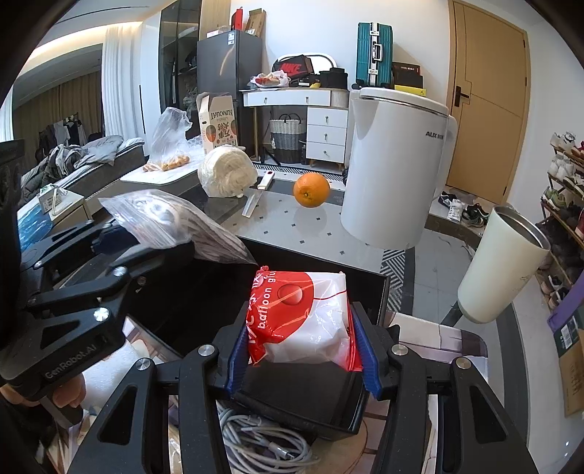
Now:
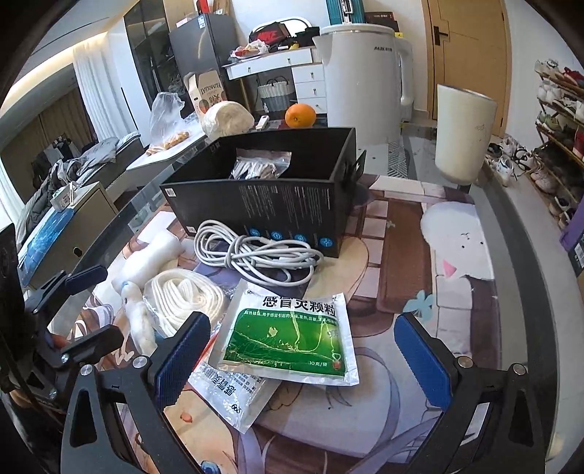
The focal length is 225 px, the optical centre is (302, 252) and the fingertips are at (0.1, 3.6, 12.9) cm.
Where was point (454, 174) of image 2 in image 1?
[475, 316]
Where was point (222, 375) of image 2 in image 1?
out of view
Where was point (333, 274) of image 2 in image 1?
[325, 461]
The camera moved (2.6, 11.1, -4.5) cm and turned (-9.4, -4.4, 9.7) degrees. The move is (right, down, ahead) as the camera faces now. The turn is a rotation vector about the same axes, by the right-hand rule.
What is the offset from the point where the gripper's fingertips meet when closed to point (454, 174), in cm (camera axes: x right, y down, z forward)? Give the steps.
Same point in image 1: (475, 316)
Lens distortion: too large to triangulate
Depth by eye ≈ 23.5 cm
Right of the camera ≈ 20.1 cm
Down from the camera ≈ -10.4 cm
From the fingertips = (right, down, depth) - fingertips = (20.1, -10.4, 23.5) - (0.1, 3.6, 12.9) = (20.0, -14.0, 10.6) cm
Would closing now pinch that exact spot? no
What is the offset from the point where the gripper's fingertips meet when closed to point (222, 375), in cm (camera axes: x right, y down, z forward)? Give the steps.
Same point in image 1: out of view, so can't triangulate
Depth by eye ≈ 12.3 cm
Right of the camera ≈ -5.2 cm
Down from the camera ≈ 7.9 cm
From the fingertips = (right, down, depth) - fingertips = (-5.2, 7.9, 12.3) - (0.1, 3.6, 12.9) = (-5.3, 4.3, -0.6) cm
Would closing now pinch that exact spot? no
